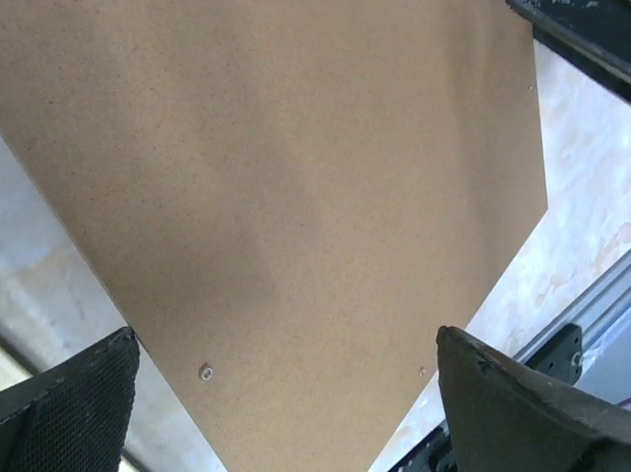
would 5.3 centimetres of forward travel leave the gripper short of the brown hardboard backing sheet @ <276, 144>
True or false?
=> True
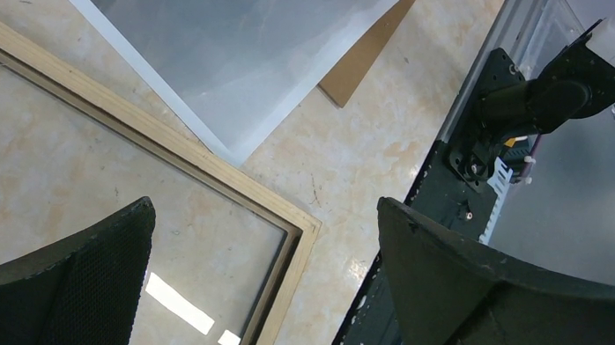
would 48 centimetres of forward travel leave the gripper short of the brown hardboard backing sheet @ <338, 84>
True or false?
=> False
